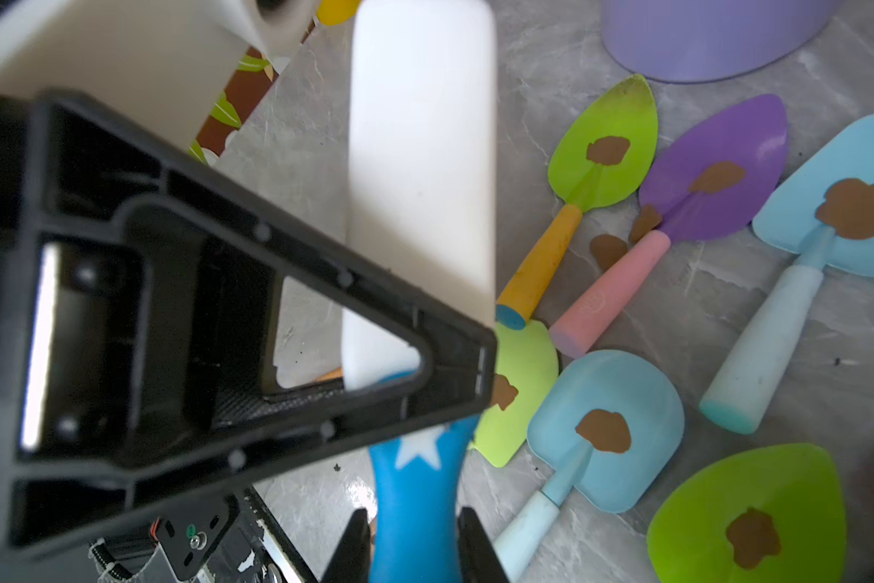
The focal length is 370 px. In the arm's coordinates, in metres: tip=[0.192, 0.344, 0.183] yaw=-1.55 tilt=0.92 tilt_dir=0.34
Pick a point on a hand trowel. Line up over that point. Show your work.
Hand trowel: pixel (414, 505)
Spot straight below the gripper: (508, 504)
Offset right in the picture: about 0.011 m, after correcting for the viewing angle (in raw pixels, the point is left of the landing spot)
Offset up in the picture: about 0.007 m
Picture right, in the arm's axes = (cos(yaw), sin(yaw)) = (cos(-1.55), sin(-1.55)) = (0.021, -1.000)
Picture up, in the arm's axes = (-sin(yaw), cos(yaw)) = (1.000, 0.021)
Move = offset right * picture right + offset up * picture up = 0.011 * (0.021, -1.000) + 0.007 * (1.000, 0.021) = (0.007, -0.011) m
Goal = tip + move = (0.192, 0.344) + (0.007, -0.011) = (0.199, 0.333) m
Distance to move = sqrt(0.007^2 + (-0.011)^2) = 0.013 m
Lined up already (within 0.02 m)? 0.013 < 0.02, so yes
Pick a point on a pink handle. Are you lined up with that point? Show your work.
Pink handle: pixel (605, 292)
Spot straight below the gripper: (508, 504)
Offset right in the picture: about 0.077 m
Offset up in the picture: about 0.117 m
Picture right, in the arm's axes = (cos(yaw), sin(yaw)) = (cos(-1.55), sin(-1.55)) = (0.021, -1.000)
Picture up, in the arm's axes = (-sin(yaw), cos(yaw)) = (1.000, 0.021)
Move = offset right * picture right + offset up * picture up = 0.077 * (0.021, -1.000) + 0.117 * (1.000, 0.021) = (0.119, -0.075) m
Goal = tip + move = (0.192, 0.344) + (0.119, -0.075) = (0.311, 0.269) m
Distance to move = sqrt(0.119^2 + (-0.075)^2) = 0.141 m
Lined up (within 0.02 m)? 0.141 >= 0.02, so no
